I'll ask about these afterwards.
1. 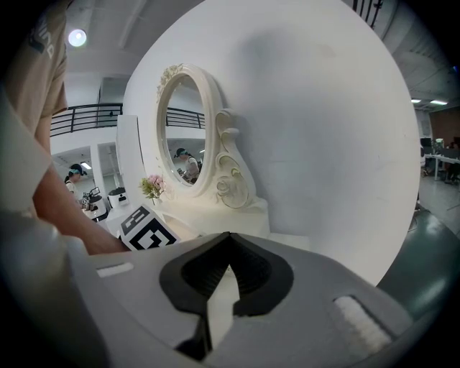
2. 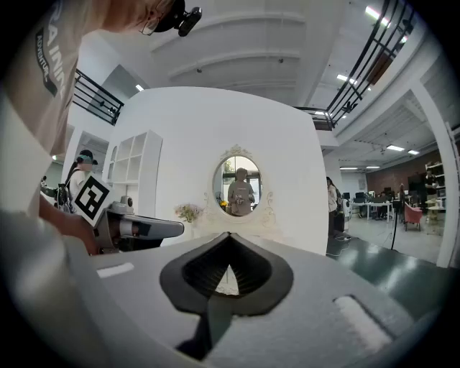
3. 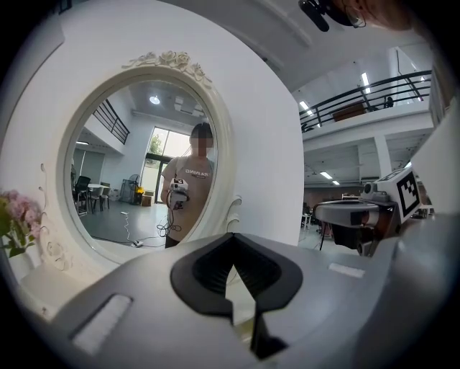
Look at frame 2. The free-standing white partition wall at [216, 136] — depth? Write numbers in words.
one thousand one hundred eighteen millimetres
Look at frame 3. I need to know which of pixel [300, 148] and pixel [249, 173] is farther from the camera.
pixel [300, 148]
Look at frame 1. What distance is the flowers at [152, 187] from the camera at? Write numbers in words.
seven hundred eleven millimetres
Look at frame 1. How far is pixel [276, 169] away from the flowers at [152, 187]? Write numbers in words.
eight hundred thirty millimetres
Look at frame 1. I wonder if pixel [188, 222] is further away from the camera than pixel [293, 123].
yes
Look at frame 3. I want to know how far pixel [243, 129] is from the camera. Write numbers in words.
three hundred seventy-six millimetres
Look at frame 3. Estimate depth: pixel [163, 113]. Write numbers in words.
two hundred sixty-seven millimetres
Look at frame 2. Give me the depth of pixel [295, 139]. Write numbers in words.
nine hundred fifty-seven millimetres
